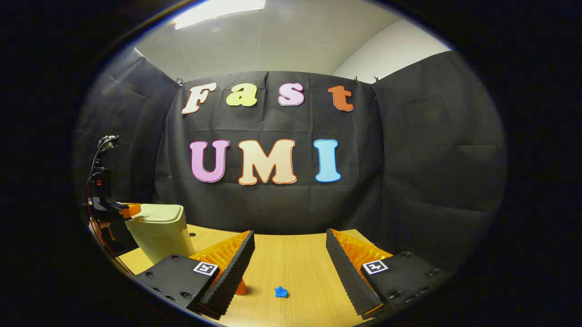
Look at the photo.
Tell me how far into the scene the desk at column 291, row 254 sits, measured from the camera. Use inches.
Approximately 23 in.
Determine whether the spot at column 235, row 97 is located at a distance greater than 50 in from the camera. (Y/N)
N.
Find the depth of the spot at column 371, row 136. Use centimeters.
Approximately 91 cm.
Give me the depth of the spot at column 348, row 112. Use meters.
0.93 m.
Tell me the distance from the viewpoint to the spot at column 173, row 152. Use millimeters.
That's 829 mm.
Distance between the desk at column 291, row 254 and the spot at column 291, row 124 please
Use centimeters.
Straight line: 84 cm.
